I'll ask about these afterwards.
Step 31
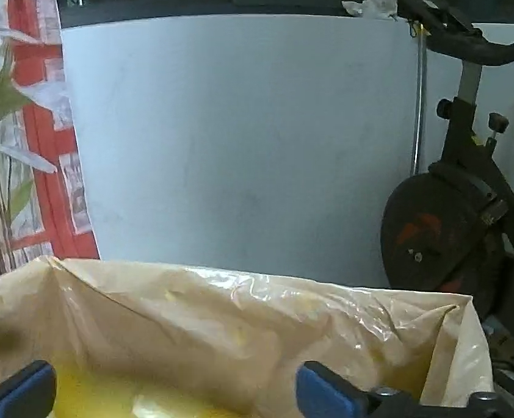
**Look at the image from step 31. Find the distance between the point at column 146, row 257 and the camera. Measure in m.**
1.139 m

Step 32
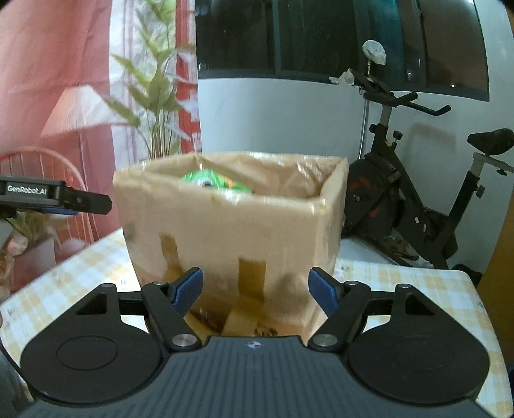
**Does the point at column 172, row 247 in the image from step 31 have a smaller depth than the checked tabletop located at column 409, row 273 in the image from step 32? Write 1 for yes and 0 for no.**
0

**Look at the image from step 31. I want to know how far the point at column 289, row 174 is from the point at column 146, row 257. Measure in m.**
0.462 m

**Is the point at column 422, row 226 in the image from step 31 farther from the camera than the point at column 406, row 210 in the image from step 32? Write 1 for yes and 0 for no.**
1

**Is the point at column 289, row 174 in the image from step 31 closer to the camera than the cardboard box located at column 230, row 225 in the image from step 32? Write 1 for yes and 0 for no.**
0

